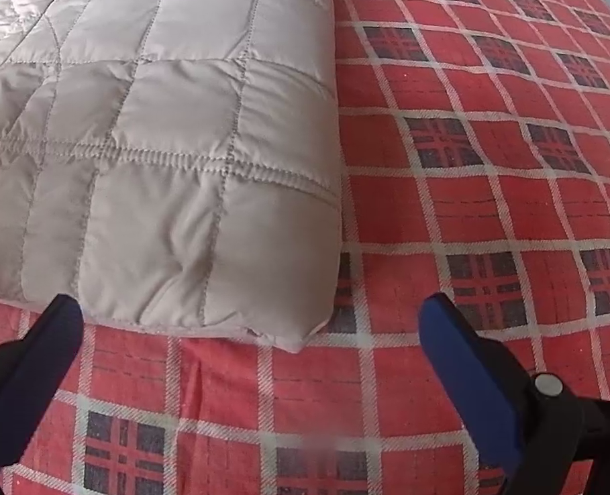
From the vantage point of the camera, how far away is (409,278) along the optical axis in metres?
0.197

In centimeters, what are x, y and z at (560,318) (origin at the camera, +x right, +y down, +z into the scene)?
(13.8, 4.3, 18.8)

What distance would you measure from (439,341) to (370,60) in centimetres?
23.0

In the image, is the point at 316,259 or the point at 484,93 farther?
the point at 484,93

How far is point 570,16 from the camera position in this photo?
1.224ft

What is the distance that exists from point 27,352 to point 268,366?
0.386ft

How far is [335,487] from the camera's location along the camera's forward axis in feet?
0.508

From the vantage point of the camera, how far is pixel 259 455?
0.529ft

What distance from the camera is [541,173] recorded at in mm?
231

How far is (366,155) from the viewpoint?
0.228 m

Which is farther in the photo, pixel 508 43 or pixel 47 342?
pixel 508 43

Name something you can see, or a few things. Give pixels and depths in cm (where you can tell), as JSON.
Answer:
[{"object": "red plaid bed cover", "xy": [519, 149], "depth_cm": 24.0}, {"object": "pale beige quilted garment", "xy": [157, 122]}]

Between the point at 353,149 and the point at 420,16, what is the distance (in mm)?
194

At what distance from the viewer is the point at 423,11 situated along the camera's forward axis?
0.332 meters

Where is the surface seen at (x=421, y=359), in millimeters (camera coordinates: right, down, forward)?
(54, 52, 180)

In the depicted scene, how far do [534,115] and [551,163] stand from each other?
1.90 inches

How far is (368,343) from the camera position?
0.183 meters

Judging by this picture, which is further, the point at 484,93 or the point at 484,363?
the point at 484,93
